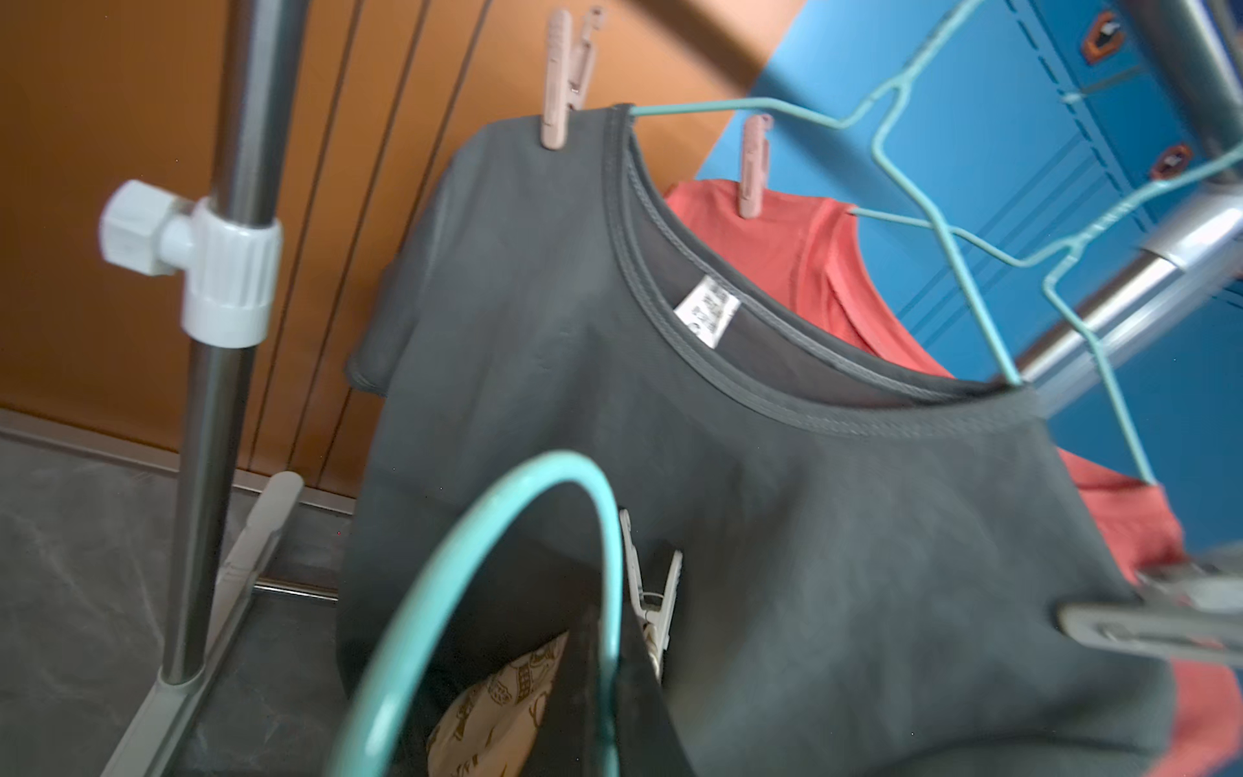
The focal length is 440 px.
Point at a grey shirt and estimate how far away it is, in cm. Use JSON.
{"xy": [861, 495], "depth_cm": 18.0}
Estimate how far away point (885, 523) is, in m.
0.18
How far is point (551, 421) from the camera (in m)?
0.28
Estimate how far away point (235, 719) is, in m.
0.36
